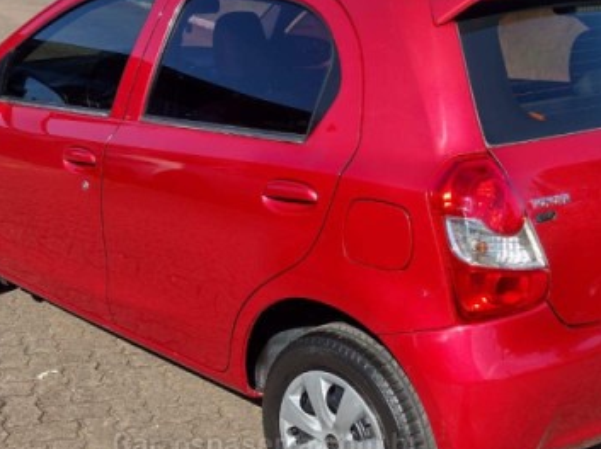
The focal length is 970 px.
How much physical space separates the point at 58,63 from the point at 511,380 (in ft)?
7.91

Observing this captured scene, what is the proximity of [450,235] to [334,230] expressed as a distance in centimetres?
37

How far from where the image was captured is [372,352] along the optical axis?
9.23 feet

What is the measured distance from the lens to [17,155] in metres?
4.12

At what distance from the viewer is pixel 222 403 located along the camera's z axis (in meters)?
3.98

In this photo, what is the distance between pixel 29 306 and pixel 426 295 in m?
2.95

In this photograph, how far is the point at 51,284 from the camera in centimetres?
416

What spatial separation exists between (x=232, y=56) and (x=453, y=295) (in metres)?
1.23

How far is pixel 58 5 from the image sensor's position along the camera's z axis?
421cm

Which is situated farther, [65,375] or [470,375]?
[65,375]

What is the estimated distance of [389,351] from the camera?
2.80 meters

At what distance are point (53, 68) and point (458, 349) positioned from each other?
232 centimetres

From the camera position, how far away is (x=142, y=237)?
353 centimetres

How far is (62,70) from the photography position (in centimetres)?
404

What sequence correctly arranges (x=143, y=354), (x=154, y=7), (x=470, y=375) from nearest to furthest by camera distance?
(x=470, y=375), (x=154, y=7), (x=143, y=354)

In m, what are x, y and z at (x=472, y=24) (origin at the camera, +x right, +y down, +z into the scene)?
(0.50, -0.58, 2.83)

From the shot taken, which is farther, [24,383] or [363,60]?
[24,383]

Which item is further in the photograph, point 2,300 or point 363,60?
point 2,300

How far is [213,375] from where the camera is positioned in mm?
3459

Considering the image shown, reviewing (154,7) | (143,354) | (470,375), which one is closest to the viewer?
(470,375)

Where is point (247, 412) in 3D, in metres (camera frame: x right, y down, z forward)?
(-0.22, 0.76, 3.92)

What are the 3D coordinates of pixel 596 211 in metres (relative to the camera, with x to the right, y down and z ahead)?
(0.84, -0.04, 2.79)

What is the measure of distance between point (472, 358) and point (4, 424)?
2.07 m
